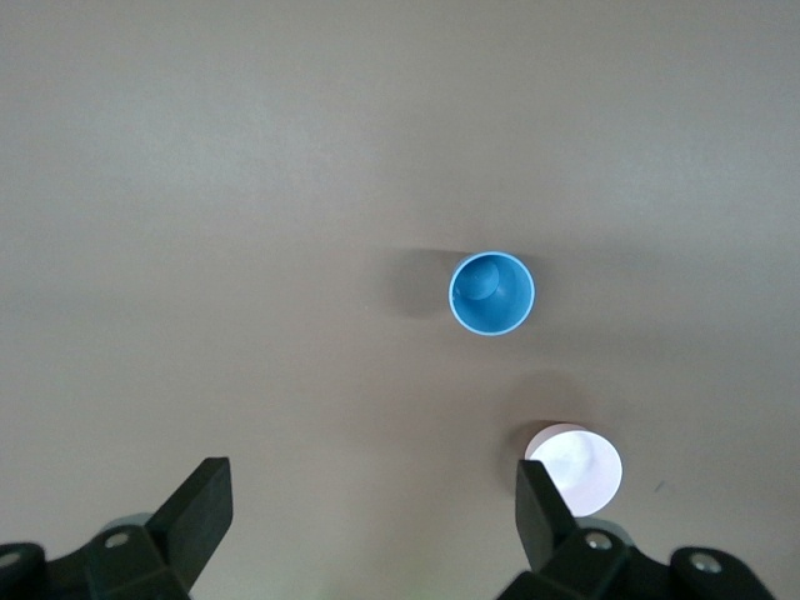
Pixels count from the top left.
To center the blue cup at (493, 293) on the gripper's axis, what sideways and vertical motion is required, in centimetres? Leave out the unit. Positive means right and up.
(11.6, 4.0)
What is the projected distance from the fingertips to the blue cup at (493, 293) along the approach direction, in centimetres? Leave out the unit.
41.8
